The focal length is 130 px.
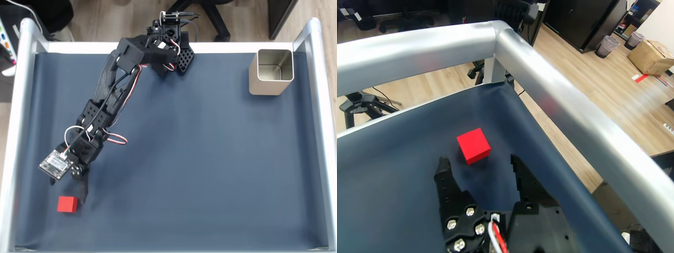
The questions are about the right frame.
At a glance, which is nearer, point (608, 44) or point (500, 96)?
point (500, 96)

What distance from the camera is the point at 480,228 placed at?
0.073 meters

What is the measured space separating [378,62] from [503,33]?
131mm

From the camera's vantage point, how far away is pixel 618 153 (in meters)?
0.105

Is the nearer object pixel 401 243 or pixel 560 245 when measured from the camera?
pixel 560 245

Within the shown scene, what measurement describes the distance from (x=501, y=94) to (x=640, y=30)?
76.60 inches

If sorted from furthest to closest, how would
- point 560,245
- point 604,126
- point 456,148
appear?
point 456,148 > point 604,126 > point 560,245

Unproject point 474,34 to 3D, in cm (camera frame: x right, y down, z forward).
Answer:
(-3.1, -10.3, 14.6)

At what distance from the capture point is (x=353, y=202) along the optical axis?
0.126 metres

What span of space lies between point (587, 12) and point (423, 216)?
1.667 m

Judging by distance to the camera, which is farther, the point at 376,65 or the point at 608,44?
the point at 608,44

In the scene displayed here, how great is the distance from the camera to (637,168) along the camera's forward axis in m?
0.099

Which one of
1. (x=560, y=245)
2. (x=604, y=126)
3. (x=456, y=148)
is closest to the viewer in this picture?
(x=560, y=245)

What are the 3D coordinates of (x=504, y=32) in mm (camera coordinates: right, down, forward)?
(4, -113, 155)

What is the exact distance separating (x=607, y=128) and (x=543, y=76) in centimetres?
7.6

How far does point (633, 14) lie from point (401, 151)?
2.088 meters

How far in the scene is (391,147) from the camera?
155 mm

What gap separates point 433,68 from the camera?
0.480 feet

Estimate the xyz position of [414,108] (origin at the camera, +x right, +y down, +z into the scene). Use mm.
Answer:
(-123, -25, 181)

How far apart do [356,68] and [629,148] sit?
0.236 meters

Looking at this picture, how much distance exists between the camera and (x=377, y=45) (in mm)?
110

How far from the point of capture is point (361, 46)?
0.345 feet

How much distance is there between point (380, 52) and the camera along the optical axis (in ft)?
0.362
